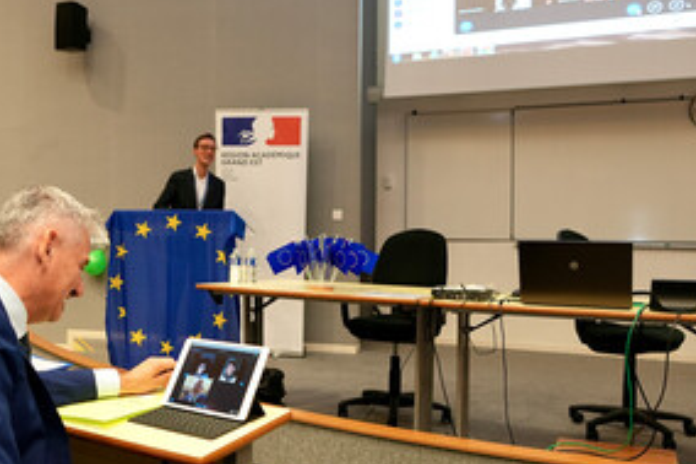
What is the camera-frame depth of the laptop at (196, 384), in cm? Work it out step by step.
Edge pixels: (133, 422), (269, 350)
True size across the line of sight ≈ 35.5 cm
Size in the image = √((269 − 133)² + (422 − 350)²) = 154 px
Focal length ≈ 680 px
Depth = focal length × true size / size in the image = 680 × 35.5 / 154 = 156.8 cm
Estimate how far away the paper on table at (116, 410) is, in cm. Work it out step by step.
Edge pixels: (59, 415), (162, 402)
True size across the line of sight ≈ 24.4 cm
Size in the image = √((162 − 59)² + (415 − 402)²) = 104 px
Depth = focal length × true size / size in the image = 680 × 24.4 / 104 = 159.5 cm
